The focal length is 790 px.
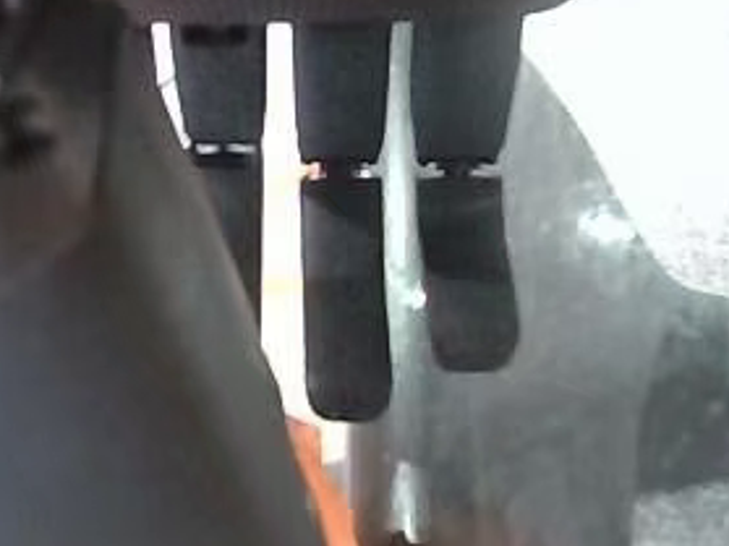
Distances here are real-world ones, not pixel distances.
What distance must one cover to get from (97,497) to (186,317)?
1.7 centimetres

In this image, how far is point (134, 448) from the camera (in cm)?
6.3

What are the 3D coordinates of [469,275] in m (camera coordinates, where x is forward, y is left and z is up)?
(0.136, -0.017, 0.000)

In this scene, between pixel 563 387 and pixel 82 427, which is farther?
pixel 563 387

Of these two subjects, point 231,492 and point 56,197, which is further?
point 231,492

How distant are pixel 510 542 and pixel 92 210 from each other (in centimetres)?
13.3

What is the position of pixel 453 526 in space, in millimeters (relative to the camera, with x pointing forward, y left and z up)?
(170, -18, -53)

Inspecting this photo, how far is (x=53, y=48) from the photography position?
0.049 m

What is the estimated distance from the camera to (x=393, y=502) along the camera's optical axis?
17.8 cm

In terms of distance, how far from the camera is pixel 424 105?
0.140 m

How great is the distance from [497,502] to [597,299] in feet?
0.159

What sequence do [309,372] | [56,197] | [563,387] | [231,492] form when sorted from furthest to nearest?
[563,387]
[309,372]
[231,492]
[56,197]

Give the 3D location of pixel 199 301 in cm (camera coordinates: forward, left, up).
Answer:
(6.3, 1.4, -0.2)

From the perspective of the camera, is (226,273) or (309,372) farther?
(309,372)

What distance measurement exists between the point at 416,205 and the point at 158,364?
3.73 inches

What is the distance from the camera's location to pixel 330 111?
143 mm

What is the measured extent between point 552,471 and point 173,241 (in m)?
0.125

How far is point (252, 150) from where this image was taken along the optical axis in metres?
0.143

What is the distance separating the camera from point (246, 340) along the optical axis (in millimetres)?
74

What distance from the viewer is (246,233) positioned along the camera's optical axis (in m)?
0.136

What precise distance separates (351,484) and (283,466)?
4.28 inches

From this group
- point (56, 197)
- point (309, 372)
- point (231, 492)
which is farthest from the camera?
point (309, 372)

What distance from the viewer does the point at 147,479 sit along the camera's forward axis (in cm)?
6.5
